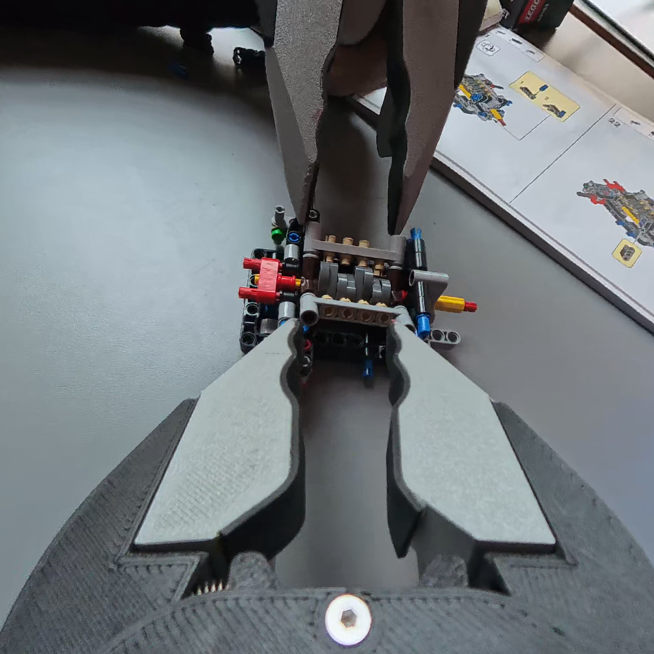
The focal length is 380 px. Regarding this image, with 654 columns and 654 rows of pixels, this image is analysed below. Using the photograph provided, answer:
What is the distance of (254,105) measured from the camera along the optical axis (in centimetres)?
26.7

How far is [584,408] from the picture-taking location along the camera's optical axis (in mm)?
188

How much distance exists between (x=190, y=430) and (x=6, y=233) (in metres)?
0.181

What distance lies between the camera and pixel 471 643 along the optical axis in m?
0.043

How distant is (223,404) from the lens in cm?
9.3

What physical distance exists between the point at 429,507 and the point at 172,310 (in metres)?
0.159

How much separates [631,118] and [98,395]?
0.427 metres

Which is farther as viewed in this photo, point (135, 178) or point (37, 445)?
point (135, 178)

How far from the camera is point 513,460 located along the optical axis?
0.074 m

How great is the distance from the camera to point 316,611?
0.047 m

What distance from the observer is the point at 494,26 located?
35.4 centimetres

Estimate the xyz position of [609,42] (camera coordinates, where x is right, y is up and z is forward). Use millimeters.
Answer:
(278, 275, 384)

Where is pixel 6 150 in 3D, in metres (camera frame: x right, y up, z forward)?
(-0.171, 0.092, 0.222)

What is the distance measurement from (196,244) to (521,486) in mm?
190

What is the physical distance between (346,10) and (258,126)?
3.54 inches

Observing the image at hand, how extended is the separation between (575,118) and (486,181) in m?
0.121

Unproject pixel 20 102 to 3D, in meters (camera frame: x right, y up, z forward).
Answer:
(-0.175, 0.127, 0.241)

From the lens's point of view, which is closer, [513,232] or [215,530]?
[215,530]

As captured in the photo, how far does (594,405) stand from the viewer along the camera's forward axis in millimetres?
189

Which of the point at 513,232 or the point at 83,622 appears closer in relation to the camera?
the point at 83,622

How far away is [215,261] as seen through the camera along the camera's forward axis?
205 millimetres

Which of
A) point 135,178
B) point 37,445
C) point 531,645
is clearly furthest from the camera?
point 135,178

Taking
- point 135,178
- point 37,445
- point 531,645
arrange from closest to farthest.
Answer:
point 531,645 → point 37,445 → point 135,178
